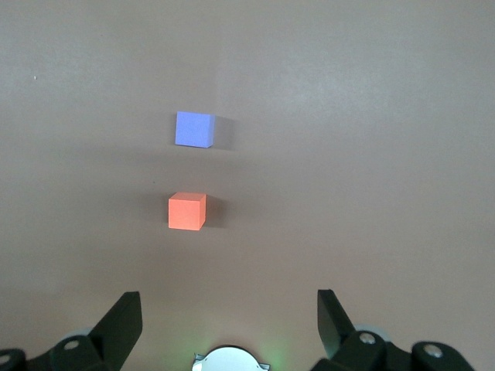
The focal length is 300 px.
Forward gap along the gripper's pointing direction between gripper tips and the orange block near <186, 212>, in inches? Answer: 16.7 inches
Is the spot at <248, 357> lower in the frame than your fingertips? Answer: yes
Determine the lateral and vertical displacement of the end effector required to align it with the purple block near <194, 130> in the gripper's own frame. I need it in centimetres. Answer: left 8.6 centimetres, up 11.8 centimetres
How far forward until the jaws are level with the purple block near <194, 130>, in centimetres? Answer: 40.3 centimetres
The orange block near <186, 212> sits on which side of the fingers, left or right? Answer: left
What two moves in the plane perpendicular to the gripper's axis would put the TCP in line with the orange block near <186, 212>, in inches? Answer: left 4.3 inches, down 1.6 inches
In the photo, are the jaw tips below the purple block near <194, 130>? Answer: yes
